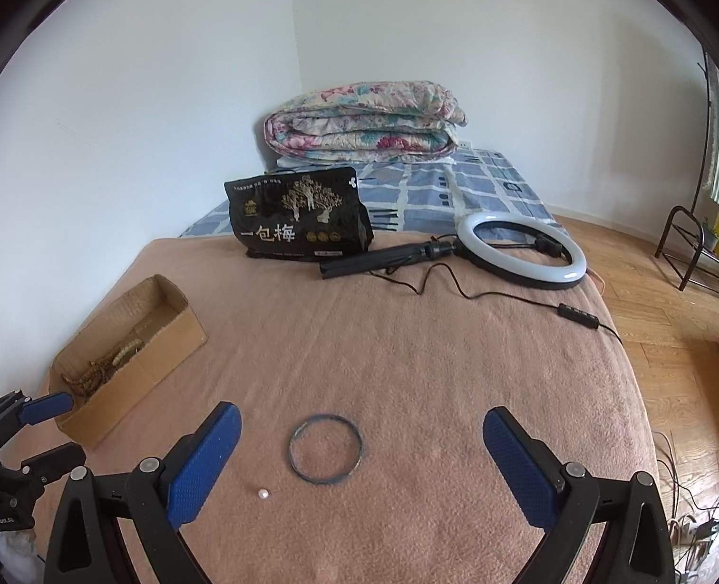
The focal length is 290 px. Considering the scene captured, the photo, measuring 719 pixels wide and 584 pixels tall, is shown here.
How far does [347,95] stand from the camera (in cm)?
87.6

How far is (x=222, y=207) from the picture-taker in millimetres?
850

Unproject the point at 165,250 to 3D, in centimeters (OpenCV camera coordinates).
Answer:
(-46.8, -11.1, 59.1)

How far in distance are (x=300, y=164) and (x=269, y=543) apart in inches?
46.13

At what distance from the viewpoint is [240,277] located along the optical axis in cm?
47.3

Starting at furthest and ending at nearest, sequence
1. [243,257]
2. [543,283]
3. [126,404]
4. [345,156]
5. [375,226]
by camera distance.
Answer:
[345,156]
[375,226]
[243,257]
[543,283]
[126,404]

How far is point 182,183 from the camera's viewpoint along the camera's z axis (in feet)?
2.328

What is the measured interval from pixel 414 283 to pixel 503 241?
0.230m

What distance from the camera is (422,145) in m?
0.955

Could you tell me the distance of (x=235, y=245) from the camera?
564mm

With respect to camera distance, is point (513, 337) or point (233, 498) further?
point (513, 337)

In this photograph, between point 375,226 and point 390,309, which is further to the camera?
point 375,226

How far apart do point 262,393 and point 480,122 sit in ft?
4.969

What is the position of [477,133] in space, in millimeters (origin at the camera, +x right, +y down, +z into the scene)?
(593, -822, 1246)

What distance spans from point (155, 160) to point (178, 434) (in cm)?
71.2

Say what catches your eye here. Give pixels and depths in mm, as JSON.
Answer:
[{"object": "single small white bead", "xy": [263, 494], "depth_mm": 199}]

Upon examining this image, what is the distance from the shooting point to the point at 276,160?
118.2 centimetres

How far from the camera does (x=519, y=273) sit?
386mm
